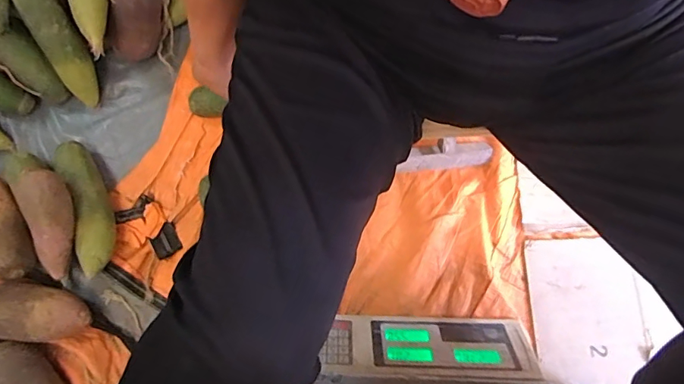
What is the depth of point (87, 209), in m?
0.624
